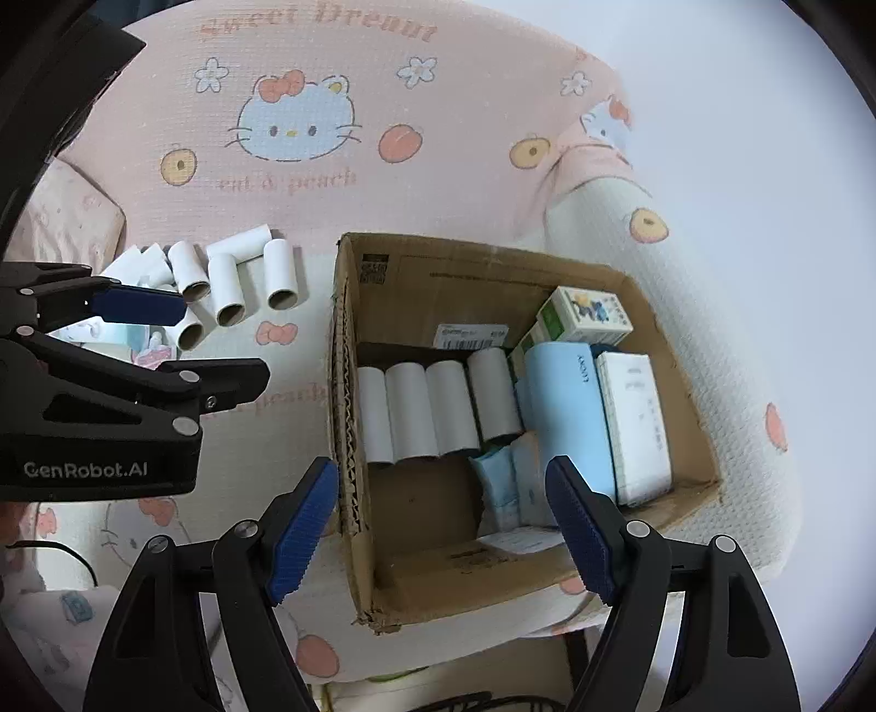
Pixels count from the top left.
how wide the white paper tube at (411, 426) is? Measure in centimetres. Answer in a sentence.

My estimate is 3.9 centimetres.

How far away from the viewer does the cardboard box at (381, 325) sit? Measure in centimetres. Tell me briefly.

Depth: 30.9 centimetres.

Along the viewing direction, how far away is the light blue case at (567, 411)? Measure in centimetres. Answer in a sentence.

The depth is 26.2 centimetres.

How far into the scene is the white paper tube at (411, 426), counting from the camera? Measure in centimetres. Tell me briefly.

Roughly 30.4 centimetres.

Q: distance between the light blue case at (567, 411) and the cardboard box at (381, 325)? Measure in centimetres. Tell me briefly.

~18.2 centimetres

